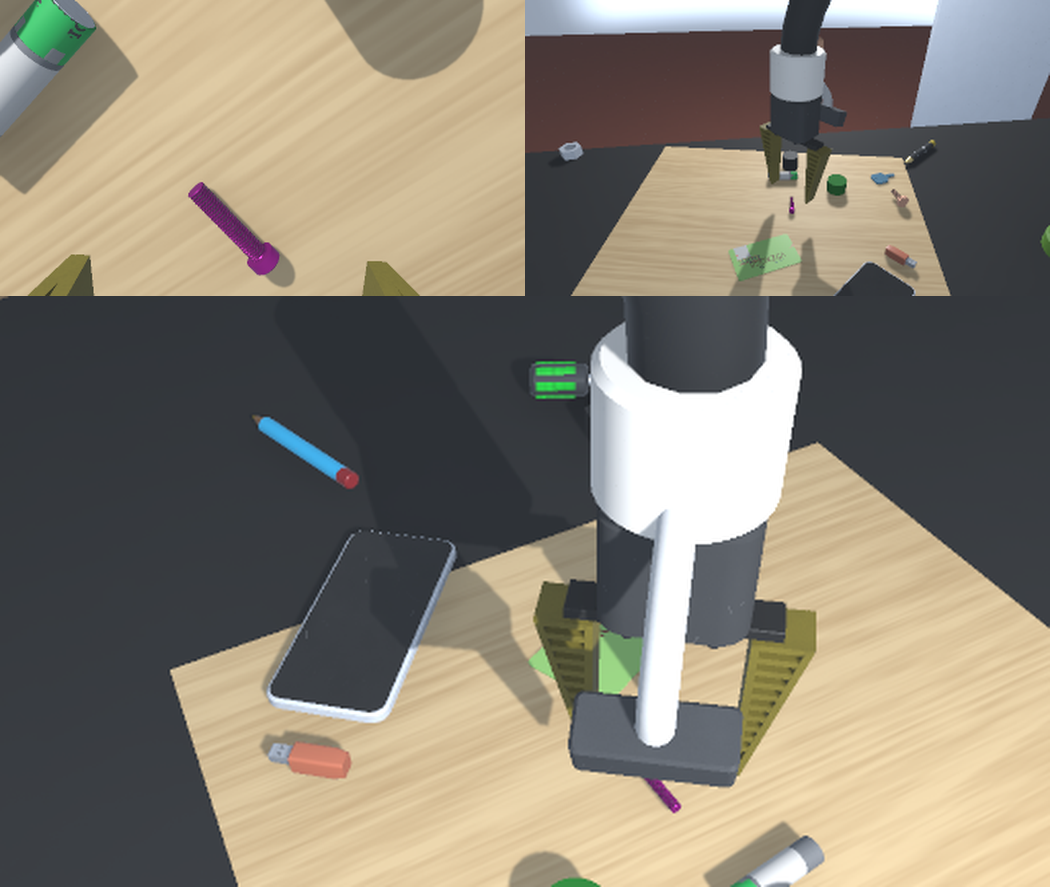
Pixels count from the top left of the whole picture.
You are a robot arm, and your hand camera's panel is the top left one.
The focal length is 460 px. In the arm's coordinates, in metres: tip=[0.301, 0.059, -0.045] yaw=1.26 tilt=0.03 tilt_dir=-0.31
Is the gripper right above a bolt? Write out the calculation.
Bolt: pixel (235, 231)
Spot straight below the gripper: (229, 231)
Offset right in the picture ~ 0.002 m
Offset up in the picture ~ 0.001 m
Picture right, in the arm's axes = (cos(yaw), sin(yaw)) = (cos(1.26), sin(1.26)) = (0.306, 0.952)
Picture up, in the arm's axes = (-sin(yaw), cos(yaw)) = (-0.952, 0.306)
Move = offset right * picture right + offset up * picture up = 0.002 * (0.306, 0.952) + 0.001 * (-0.952, 0.306) = (0.000, 0.002) m
New position = tip + move = (0.301, 0.059) + (0.000, 0.002) = (0.301, 0.061) m
Distance to move = sqrt(0.000**2 + 0.002**2) = 0.002 m
Lined up (within 0.02 m)? 0.002 < 0.02, so yes
